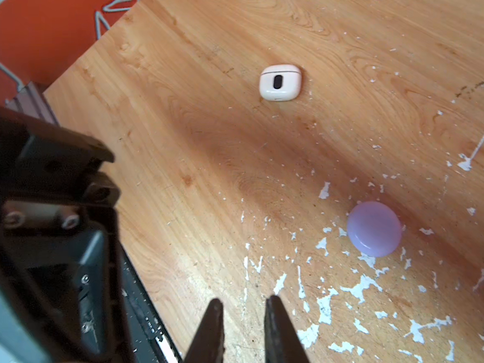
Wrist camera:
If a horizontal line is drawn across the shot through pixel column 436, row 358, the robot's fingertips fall above it.
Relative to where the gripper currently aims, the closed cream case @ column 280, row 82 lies 4.9cm to the right and 0.2cm up.
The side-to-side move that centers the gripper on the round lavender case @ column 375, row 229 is 12.9cm to the right.
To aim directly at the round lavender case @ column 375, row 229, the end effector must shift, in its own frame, down.
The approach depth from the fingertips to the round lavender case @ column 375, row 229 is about 14.6cm.
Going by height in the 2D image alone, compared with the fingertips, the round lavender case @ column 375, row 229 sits higher.
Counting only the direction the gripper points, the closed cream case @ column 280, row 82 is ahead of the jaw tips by 29.0cm.
